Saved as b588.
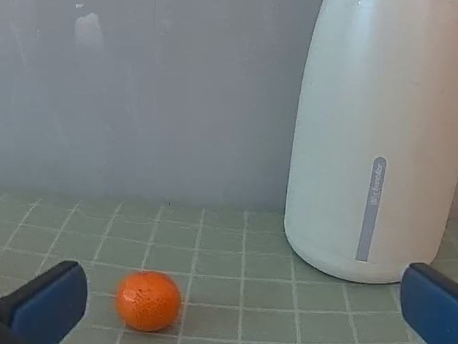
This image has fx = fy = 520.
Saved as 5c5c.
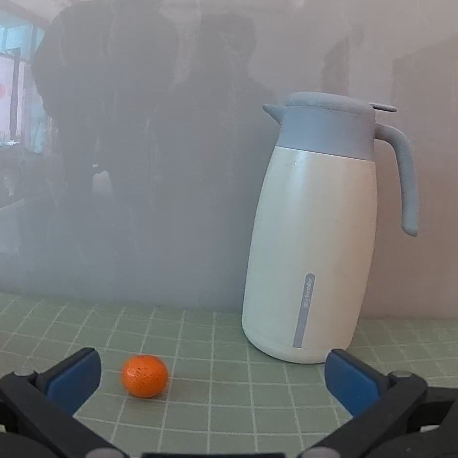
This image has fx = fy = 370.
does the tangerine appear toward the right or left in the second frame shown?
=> left
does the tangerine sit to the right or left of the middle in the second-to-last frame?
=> left
